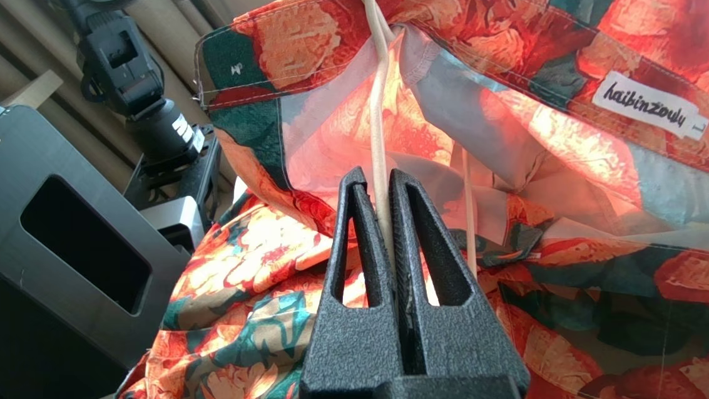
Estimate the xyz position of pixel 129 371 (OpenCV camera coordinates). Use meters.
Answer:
(-0.198, 0.151, 0.352)

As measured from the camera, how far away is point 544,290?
0.794ft

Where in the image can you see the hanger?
(377, 128)

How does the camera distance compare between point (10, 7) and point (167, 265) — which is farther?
point (10, 7)

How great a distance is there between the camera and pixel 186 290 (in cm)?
40.5

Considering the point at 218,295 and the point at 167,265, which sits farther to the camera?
the point at 167,265

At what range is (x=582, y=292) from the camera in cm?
23.7

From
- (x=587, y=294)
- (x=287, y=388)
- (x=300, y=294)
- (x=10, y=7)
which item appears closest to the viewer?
(x=587, y=294)

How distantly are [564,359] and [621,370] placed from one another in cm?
2.7

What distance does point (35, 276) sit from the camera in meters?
0.296

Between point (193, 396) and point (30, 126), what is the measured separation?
0.257 metres

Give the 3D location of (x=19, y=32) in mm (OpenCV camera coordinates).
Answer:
(-1045, -520, 1242)

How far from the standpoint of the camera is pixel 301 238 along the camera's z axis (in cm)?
37.4

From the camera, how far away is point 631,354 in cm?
21.1

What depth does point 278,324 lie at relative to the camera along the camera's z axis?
0.305 metres

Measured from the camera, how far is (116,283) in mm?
411

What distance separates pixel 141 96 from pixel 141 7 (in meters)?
0.806

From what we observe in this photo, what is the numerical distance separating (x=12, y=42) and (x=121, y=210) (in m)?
1.293
